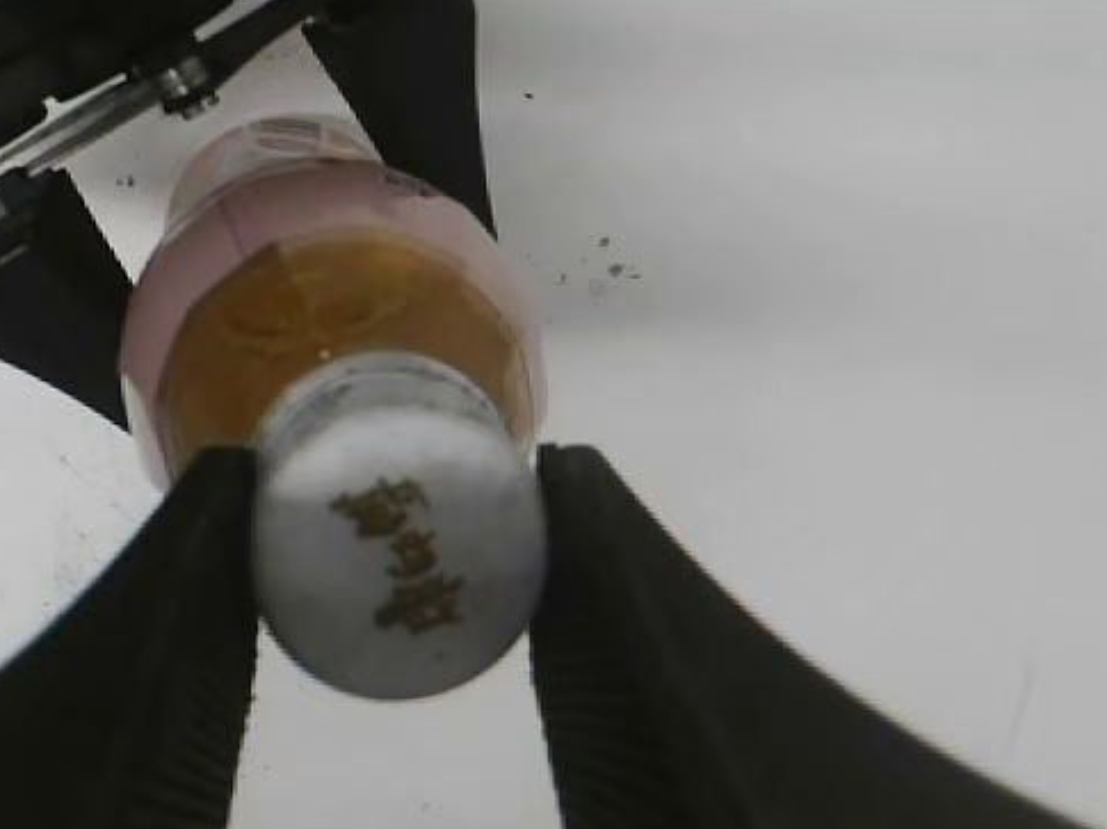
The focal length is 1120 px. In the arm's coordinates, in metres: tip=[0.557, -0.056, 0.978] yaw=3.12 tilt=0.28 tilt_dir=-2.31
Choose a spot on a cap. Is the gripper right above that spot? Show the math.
Cap: at (400, 551)
Where the gripper would land: (401, 535)
Offset right in the image ≈ -0.004 m
Offset up in the image ≈ 0.008 m
Image right, in the arm's axes = (cos(yaw), sin(yaw)) = (cos(3.12), sin(3.12)) = (-1.000, 0.022)
Image up, in the arm's axes = (-sin(yaw), cos(yaw)) = (-0.022, -1.000)
Move = offset right * image right + offset up * image up = -0.004 * (-1.000, 0.022) + 0.008 * (-0.022, -1.000) = (0.004, -0.008) m
Target = tip + move = (0.557, -0.056) + (0.004, -0.008) = (0.561, -0.064) m
Distance to move = sqrt(0.004^2 + (-0.008)^2) = 0.009 m
Lined up (within 0.02 m)? 0.009 < 0.02, so yes
